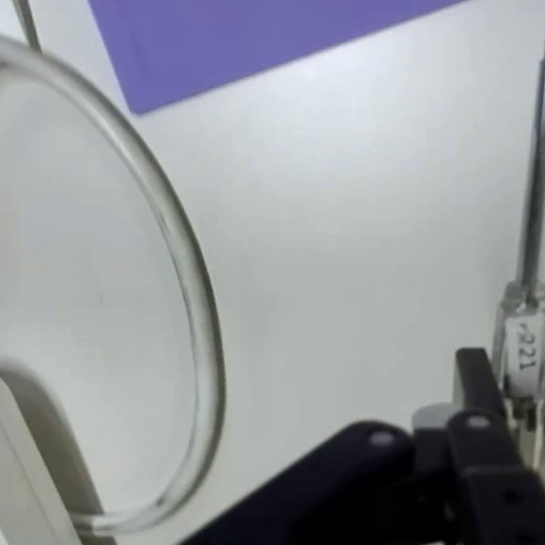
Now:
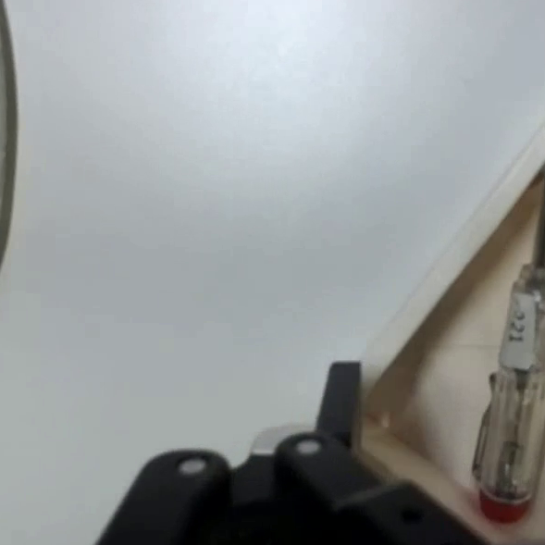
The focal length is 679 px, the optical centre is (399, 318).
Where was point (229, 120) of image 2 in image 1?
[377, 271]
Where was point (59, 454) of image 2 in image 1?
hidden
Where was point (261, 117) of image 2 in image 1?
[402, 263]
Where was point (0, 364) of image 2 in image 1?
[239, 485]
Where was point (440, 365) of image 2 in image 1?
out of view
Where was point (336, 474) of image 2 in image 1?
on the gripper
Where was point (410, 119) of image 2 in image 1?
hidden
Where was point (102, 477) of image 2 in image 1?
out of view
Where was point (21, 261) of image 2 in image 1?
[240, 407]
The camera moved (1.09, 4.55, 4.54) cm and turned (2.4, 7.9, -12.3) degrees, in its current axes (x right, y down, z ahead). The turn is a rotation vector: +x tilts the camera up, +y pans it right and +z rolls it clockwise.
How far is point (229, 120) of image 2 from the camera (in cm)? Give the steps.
Match in image 1: (377, 271)
Lens distortion: small
With the camera's turn undone = (377, 271) rotated by (-2.4, -7.9, 12.3) degrees = (291, 285)
Parallax in y = 285 - 120 = 165 px
Pixels from centre = 285 - 318 = -33 px
Depth = (focal length · move down - pixels from centre · move ahead) / parallax = (679 · 4.55 - (-33) · 4.54) / 165 = (3089.45 - (-149.82)) / 165 = 3239.27 / 165 = 19.6 cm
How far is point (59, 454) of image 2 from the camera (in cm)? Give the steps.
Match in image 1: hidden, so can't triangulate
Depth ≈ 22.1 cm
